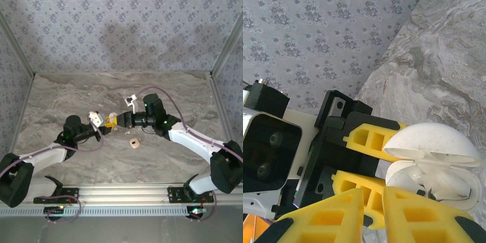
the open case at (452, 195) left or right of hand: right
